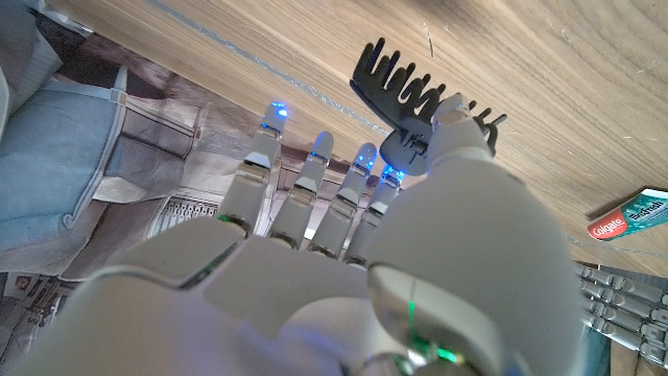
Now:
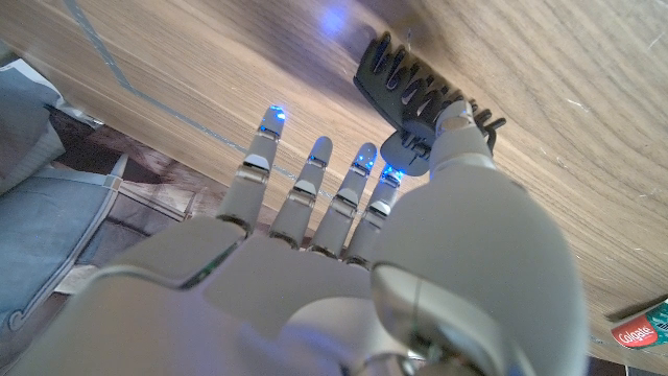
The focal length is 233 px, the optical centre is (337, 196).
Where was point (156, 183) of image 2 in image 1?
[160, 98]
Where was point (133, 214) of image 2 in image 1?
[145, 130]
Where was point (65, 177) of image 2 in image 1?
[71, 90]
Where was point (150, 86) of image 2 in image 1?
out of view
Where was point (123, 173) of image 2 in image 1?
[126, 87]
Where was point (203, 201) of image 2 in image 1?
[209, 116]
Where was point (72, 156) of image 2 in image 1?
[71, 68]
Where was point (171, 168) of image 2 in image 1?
[172, 82]
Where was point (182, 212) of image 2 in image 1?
[191, 127]
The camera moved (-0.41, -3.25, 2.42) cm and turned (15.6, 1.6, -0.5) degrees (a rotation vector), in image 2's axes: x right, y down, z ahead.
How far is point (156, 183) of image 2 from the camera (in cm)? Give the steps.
In image 1: (160, 98)
Lens distortion: small, but non-square pixels can throw off triangulation
Depth by eye ~ 53.3 cm
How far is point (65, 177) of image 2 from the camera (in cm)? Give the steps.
In image 1: (71, 90)
Lens distortion: small, but non-square pixels can throw off triangulation
Depth by eye ~ 44.9 cm
